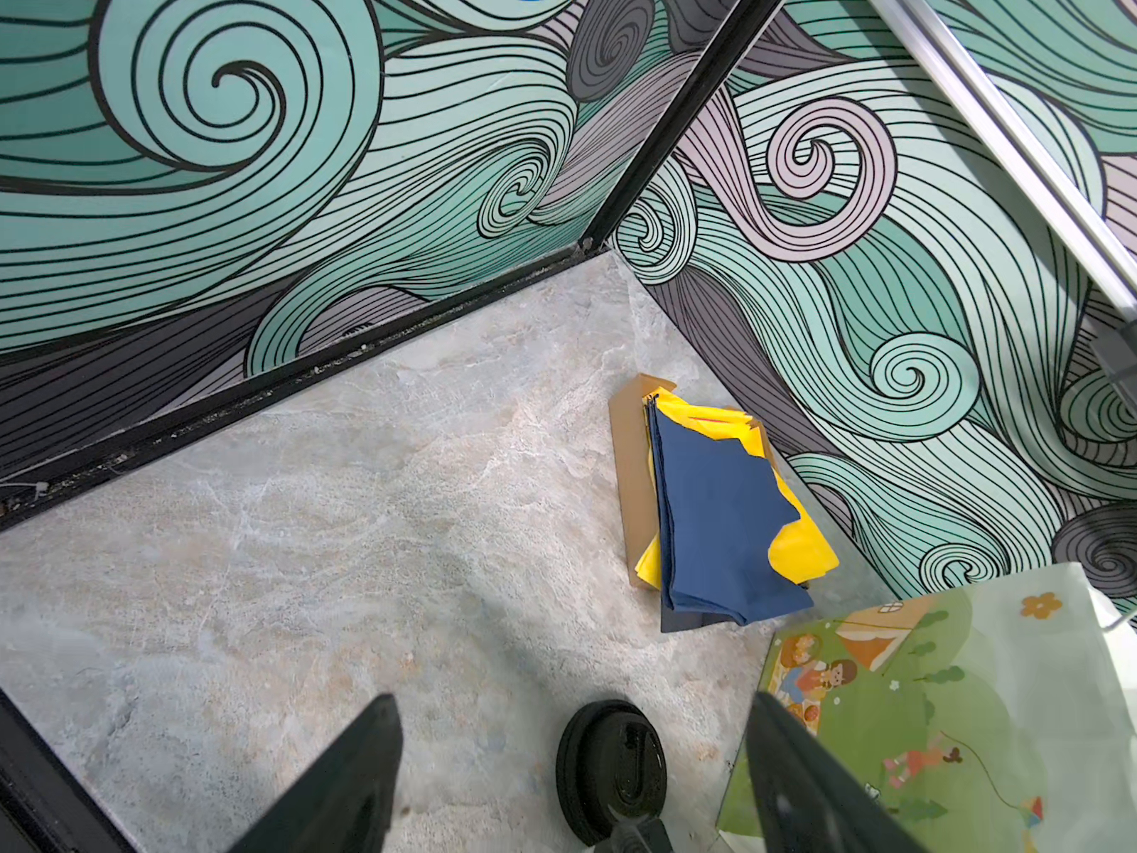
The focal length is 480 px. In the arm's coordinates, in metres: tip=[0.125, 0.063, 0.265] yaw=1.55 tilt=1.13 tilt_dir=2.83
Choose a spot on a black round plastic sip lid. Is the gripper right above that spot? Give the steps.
Black round plastic sip lid: pixel (610, 756)
Going straight down, the gripper lands at: (337, 759)
Gap right in the picture ≈ 0.177 m
Gap up in the picture ≈ 0.002 m
Picture right, in the arm's axes = (cos(yaw), sin(yaw)) = (cos(1.55), sin(1.55)) = (0.021, 1.000)
Picture up, in the arm's axes = (-sin(yaw), cos(yaw)) = (-1.000, 0.021)
Move = gap right × picture right + gap up × picture up = 0.177 × (0.021, 1.000) + 0.002 × (-1.000, 0.021) = (0.002, 0.177) m
New position = tip + move = (0.125, 0.063) + (0.002, 0.177) = (0.127, 0.240) m
Distance to move = √(0.002² + 0.177²) = 0.177 m
Lined up (within 0.02 m)? 0.177 ≥ 0.02, so no
